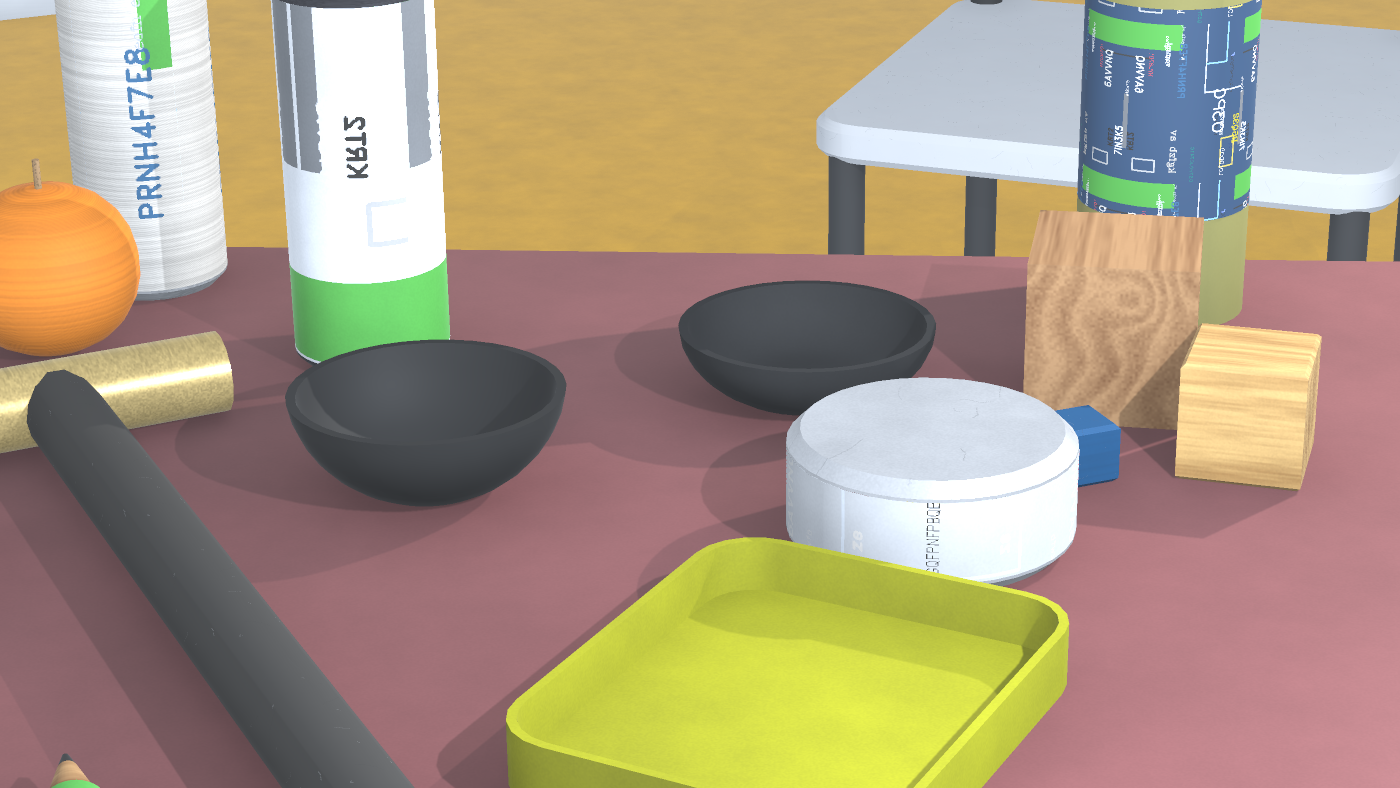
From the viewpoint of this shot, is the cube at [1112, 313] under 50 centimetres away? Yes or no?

no

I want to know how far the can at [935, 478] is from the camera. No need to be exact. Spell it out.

seventy-nine centimetres

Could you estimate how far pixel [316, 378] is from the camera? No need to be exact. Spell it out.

eighty-eight centimetres

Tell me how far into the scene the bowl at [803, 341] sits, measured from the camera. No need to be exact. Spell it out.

ninety-six centimetres

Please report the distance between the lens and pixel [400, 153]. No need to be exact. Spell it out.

ninety-three centimetres

